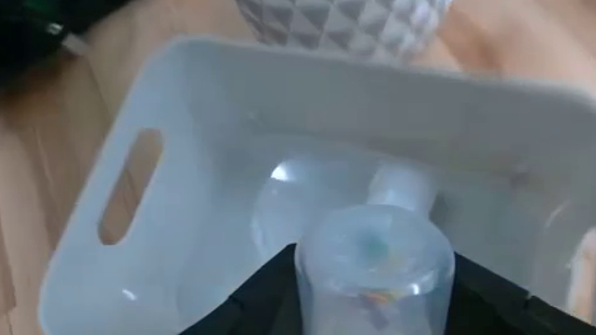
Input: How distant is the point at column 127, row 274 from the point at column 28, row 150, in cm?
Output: Approximately 19.0 cm.
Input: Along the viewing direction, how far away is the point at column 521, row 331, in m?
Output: Approximately 0.058 m.
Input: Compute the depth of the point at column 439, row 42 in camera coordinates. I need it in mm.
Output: Approximately 248 mm.
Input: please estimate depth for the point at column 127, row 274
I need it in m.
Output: Approximately 0.199 m.
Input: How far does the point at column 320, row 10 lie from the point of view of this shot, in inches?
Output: Approximately 7.6 in.
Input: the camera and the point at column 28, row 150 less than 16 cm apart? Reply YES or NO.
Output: NO.
